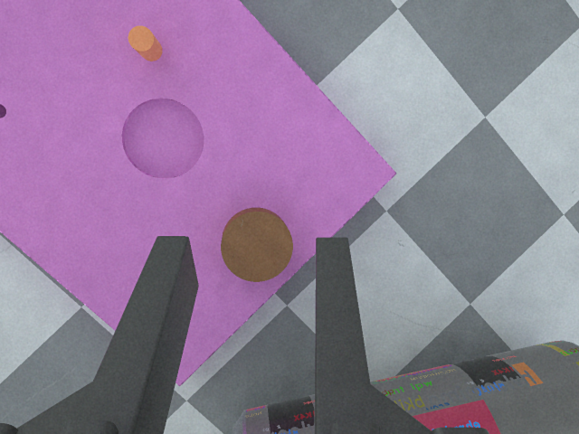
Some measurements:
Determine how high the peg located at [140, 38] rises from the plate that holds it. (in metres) 0.018
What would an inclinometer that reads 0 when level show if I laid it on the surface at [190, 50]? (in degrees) 0
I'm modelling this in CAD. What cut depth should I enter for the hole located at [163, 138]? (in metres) 0.004
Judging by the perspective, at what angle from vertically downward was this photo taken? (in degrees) 10
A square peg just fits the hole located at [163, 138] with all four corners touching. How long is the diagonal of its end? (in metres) 0.025
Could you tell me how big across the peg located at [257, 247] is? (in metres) 0.023
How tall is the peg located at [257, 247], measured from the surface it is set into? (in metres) 0.011
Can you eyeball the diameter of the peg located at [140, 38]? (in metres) 0.007
